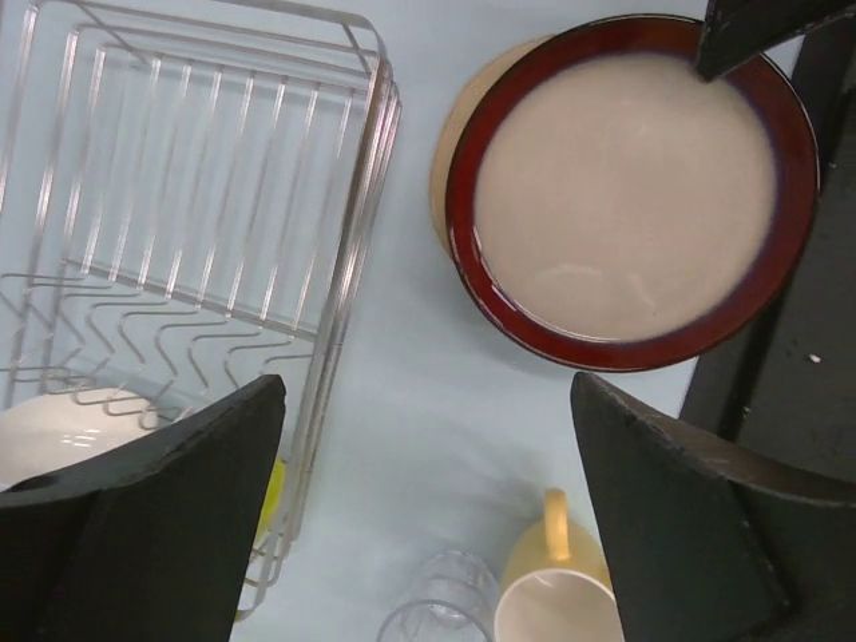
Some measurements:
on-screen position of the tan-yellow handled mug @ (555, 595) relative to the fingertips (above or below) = below
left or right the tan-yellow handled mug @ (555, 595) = right
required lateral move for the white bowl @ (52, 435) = left
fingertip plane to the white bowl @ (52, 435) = 0.118m
